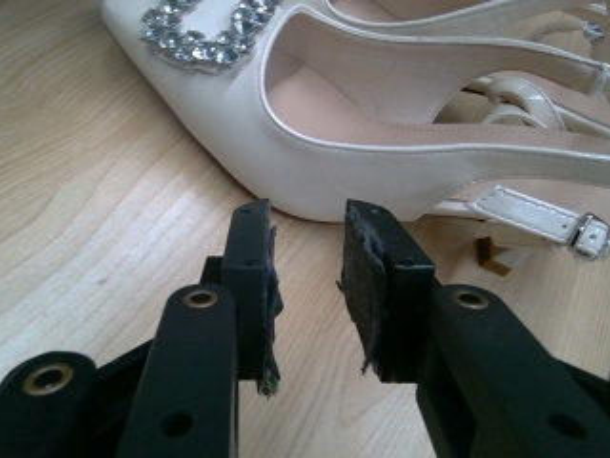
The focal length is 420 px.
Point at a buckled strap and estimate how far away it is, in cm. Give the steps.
Position in the image: (580, 231)
Endpoints: (534, 232), (546, 202)
Apparent span = √((546 - 534)² + (232 - 202)²) = 32 px
Physical span ≈ 1.0 cm
Distance from the camera = focal length × physical span / apparent span = 420 × 1.0 / 32 = 13.1 cm
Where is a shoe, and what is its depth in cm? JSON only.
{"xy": [330, 81], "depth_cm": 19.5}
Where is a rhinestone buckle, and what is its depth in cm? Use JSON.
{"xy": [195, 52], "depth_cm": 14.5}
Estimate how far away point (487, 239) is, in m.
0.203
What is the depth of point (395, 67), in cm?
17.8
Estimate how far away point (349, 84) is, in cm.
19.2
